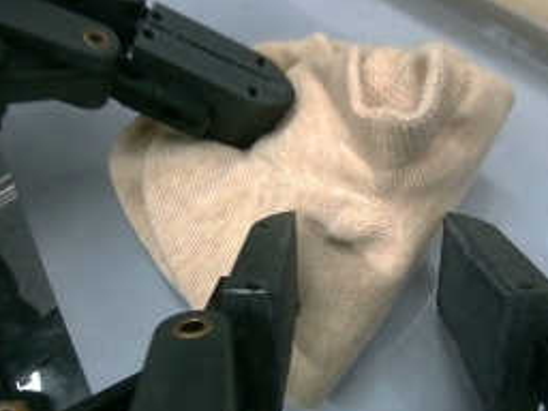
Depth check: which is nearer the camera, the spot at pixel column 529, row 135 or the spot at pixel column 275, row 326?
spot at pixel column 275, row 326
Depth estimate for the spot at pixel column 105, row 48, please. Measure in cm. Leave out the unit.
10.6
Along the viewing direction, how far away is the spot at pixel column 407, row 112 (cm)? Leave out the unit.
8.5
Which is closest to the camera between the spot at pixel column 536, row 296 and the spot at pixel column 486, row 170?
spot at pixel column 536, row 296
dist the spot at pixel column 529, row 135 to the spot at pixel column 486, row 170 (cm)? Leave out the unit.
1.7
